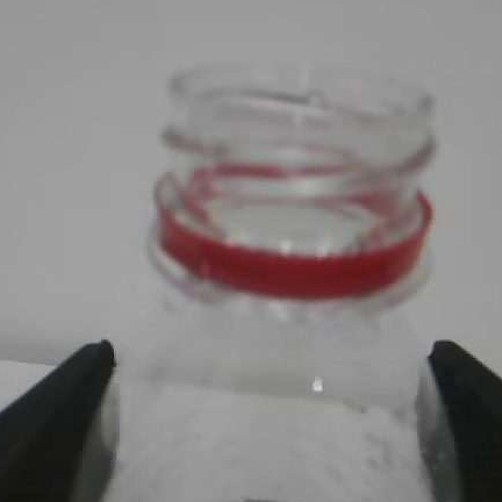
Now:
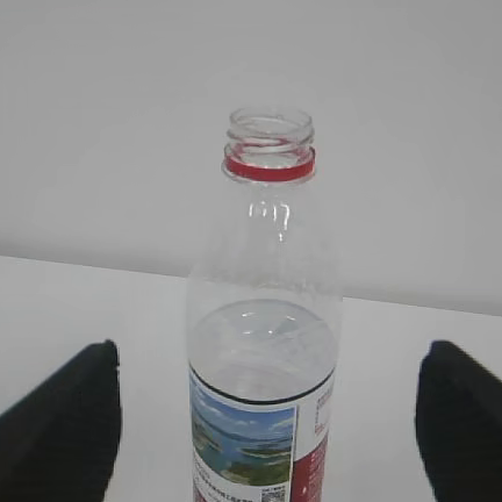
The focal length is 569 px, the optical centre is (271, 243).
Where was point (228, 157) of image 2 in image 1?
[166, 213]
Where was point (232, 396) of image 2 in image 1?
out of view
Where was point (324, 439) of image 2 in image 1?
out of view
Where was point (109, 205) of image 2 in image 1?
[19, 272]
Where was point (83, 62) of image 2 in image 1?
out of view
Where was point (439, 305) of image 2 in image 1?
hidden
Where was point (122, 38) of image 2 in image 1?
[31, 39]
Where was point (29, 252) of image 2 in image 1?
out of view
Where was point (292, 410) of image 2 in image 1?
out of view
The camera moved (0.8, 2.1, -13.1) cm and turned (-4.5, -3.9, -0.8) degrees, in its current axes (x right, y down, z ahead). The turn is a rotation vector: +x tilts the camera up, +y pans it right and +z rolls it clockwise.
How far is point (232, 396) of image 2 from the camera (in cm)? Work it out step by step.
Same point in image 1: out of view, so can't triangulate
Depth by eye ≈ 21.4 cm
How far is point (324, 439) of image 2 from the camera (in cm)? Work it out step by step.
Same point in image 1: out of view, so can't triangulate
Depth by eye ≈ 24.5 cm
